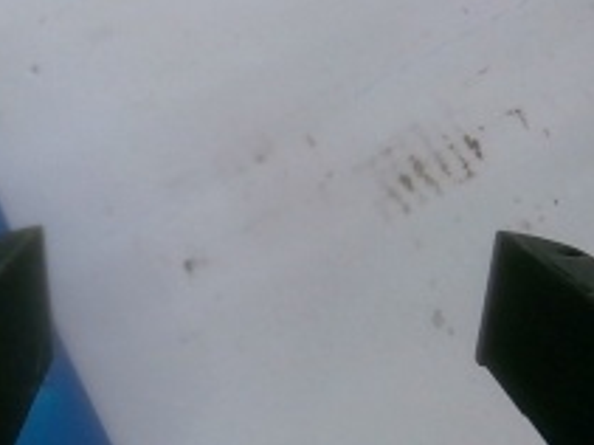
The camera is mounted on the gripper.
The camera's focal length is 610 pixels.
From the lens, the spot at pixel <4, 83> is about 358 mm away.
Measured from the camera, the spot at pixel <344, 85> sits behind the spot at pixel <584, 359> by 292 mm.
The estimated depth of the spot at pixel <223, 153> from the camera is 363 mm.
From where the picture was taken, the spot at pixel <454, 54> is about 389 mm away.
As far as I can tell, the spot at pixel <454, 246> is 367 mm from the camera.
